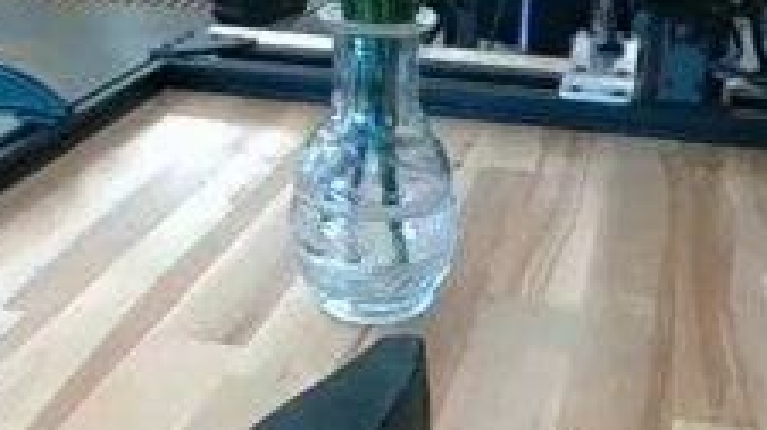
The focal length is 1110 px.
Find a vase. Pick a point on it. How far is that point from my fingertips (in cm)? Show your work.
Where the fingertips would meet: pixel (631, 397), depth ~ 11.0 cm
Vase: pixel (373, 179), depth ~ 45.2 cm
Forward = object depth - fingertip depth = 45.2 - 11.0 = 34.2 cm
Right of the fingertips ~ -7.4 cm
Down from the fingertips ~ -2.9 cm
Total distance = sqrt(forward**2 + right**2 + down**2) = sqrt(34.2**2 + (-7.4)**2 + (-2.9)**2) = 35.1 cm
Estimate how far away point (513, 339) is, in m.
0.486
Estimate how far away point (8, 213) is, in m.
0.575
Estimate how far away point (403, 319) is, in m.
0.495
